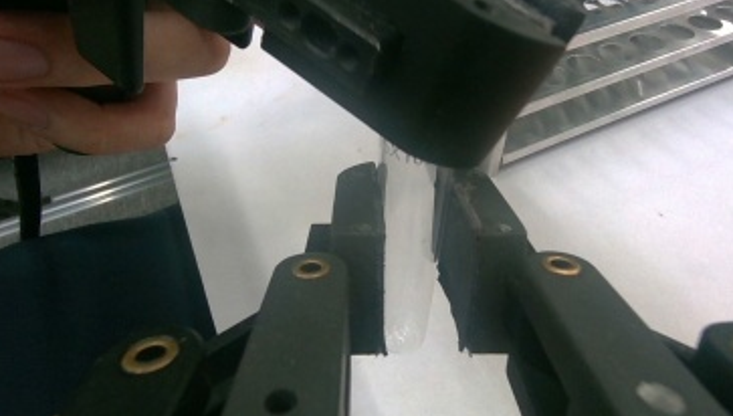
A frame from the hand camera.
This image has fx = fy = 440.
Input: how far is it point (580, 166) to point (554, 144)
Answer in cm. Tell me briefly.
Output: As the crow flies, point (580, 166) to point (554, 144) is 2.1 cm.
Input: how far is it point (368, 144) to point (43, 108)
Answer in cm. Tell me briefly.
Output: As the crow flies, point (368, 144) to point (43, 108) is 16.6 cm.
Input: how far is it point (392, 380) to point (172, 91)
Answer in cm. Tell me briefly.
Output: As the crow flies, point (392, 380) to point (172, 91) is 13.0 cm.
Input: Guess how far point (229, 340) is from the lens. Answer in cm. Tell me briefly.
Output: In this image, the depth of point (229, 340) is roughly 7.0 cm.
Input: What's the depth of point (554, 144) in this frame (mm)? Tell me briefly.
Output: The estimated depth of point (554, 144) from the camera is 250 mm.
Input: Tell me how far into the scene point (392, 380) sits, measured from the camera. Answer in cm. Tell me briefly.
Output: Point (392, 380) sits 16.7 cm from the camera.
